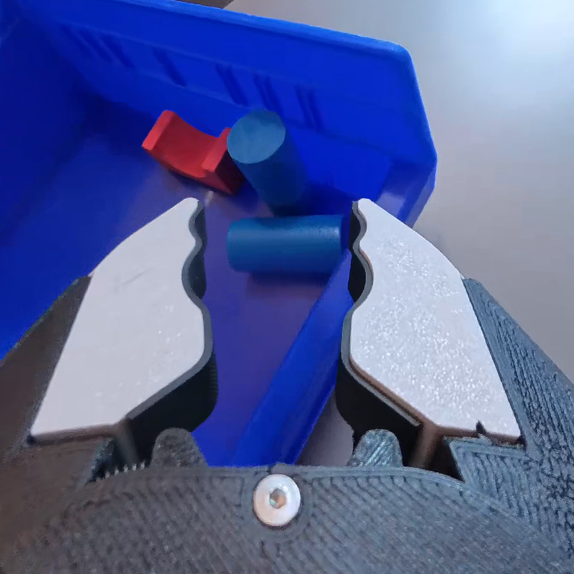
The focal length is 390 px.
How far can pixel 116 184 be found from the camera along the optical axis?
10.91 inches

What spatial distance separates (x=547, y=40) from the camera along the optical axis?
0.688 feet

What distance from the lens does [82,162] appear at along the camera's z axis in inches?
11.55

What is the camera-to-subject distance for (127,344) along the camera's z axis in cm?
7.7

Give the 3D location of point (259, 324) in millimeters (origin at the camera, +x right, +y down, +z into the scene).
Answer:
(-16, 19, 220)

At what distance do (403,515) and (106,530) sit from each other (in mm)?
36

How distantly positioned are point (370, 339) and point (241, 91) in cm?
15.5

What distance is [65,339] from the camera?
78mm

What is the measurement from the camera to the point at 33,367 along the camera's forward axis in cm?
7.3

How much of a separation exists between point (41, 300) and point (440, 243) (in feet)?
0.842

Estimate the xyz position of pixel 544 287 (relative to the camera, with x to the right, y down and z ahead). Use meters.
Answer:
(0.117, -0.002, 0.185)

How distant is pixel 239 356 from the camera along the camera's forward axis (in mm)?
219

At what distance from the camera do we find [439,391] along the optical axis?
7.2 centimetres

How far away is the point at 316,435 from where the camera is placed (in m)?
0.200

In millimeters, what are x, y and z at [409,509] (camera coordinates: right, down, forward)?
(15, 27, 54)
